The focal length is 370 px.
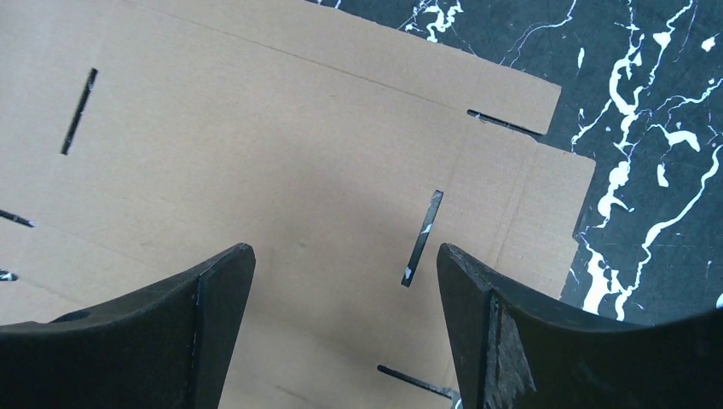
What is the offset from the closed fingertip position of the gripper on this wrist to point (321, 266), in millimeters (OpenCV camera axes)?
(-13, 11, 35)

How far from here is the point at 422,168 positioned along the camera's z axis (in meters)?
0.183

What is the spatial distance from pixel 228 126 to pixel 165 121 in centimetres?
3.4

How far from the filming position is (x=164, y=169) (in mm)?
192

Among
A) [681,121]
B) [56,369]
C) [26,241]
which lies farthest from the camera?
[26,241]

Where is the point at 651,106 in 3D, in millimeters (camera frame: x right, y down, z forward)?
(141, -50, 178)

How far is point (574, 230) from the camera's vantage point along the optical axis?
177 mm

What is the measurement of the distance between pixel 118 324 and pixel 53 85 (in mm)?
201

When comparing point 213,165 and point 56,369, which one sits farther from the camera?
point 213,165

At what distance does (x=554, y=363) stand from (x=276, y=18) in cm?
19.8

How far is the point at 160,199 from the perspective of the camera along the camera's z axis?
7.55 inches

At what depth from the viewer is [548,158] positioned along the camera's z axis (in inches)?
7.07

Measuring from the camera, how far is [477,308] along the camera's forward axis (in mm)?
100

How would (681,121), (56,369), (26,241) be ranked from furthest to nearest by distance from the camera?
1. (26,241)
2. (681,121)
3. (56,369)

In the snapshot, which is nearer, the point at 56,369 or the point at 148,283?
the point at 56,369

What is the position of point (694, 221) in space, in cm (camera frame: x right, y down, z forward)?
(15.8, 0.6, 17.3)

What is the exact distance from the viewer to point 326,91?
0.619 ft

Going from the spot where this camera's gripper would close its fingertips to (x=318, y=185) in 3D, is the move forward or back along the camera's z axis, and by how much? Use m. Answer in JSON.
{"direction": "forward", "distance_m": 0.037}

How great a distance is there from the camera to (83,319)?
7.4cm

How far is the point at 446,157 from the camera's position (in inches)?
7.20

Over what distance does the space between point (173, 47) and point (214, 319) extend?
0.158 metres

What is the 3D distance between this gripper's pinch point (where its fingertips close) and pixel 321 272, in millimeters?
39

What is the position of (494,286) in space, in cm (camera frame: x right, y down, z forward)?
(3.4, 2.0, 9.5)

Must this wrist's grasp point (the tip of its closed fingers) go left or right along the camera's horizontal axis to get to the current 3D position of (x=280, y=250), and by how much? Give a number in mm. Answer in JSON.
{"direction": "left", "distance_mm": 33}

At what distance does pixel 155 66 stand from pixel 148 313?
167 mm

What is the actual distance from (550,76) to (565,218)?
0.232 ft

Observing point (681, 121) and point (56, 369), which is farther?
point (681, 121)
